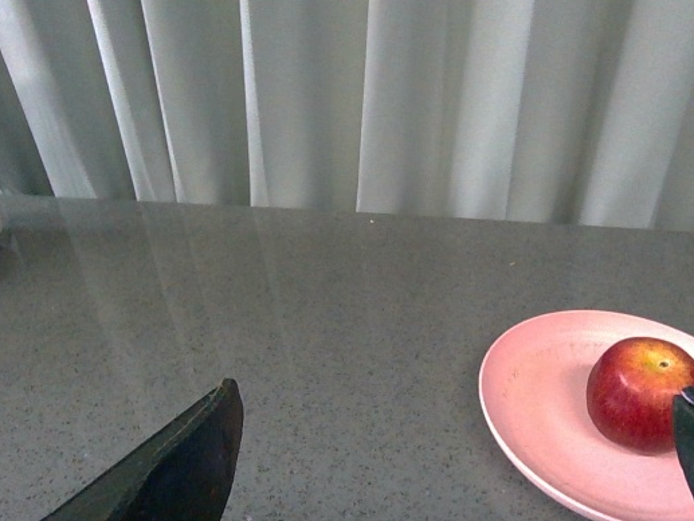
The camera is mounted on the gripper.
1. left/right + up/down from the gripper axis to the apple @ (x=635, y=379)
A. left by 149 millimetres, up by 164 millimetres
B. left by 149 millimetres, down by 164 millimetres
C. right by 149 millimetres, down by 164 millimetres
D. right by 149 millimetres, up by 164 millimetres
C.
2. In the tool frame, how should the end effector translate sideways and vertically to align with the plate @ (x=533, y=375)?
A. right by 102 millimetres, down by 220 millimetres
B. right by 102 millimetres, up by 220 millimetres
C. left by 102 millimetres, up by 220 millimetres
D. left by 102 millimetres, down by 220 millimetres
A.
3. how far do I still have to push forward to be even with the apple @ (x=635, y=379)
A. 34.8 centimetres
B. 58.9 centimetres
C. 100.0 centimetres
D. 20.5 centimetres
D.
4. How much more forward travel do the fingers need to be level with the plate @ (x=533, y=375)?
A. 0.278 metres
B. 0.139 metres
A.
